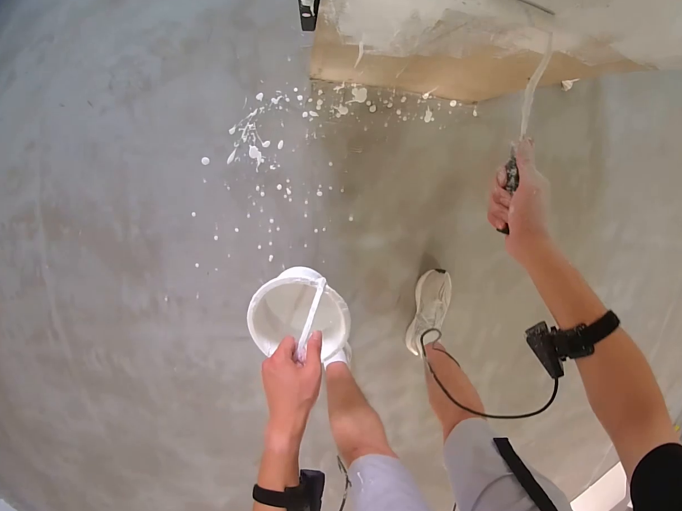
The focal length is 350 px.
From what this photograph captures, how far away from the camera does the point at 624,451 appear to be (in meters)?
0.227

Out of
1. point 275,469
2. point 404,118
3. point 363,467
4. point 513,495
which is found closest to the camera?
point 275,469

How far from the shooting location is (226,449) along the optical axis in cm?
115.3

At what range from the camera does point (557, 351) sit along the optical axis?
1.078 ft

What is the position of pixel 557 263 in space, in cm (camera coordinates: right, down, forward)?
(22.7, 0.6, 31.2)

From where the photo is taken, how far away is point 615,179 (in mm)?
1043

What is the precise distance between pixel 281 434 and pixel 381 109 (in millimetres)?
824

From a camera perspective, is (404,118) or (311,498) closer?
(311,498)

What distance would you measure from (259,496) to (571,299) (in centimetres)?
44.6

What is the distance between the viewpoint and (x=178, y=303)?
997mm

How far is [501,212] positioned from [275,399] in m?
0.366

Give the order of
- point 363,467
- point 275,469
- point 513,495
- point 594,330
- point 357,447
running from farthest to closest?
point 357,447, point 363,467, point 513,495, point 275,469, point 594,330

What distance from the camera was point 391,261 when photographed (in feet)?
3.389

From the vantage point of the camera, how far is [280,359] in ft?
1.441

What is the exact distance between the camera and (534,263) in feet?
1.089

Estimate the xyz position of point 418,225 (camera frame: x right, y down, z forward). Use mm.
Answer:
(231, -92, 1017)

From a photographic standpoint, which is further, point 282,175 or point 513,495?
point 282,175

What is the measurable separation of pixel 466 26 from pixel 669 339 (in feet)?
7.692

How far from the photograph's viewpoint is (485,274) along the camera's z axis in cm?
107.3

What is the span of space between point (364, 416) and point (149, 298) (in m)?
0.763

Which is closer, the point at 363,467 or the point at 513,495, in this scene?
the point at 513,495

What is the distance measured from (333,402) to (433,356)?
275 millimetres

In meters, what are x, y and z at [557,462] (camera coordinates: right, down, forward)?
(1.197, 1.232, 1.444)
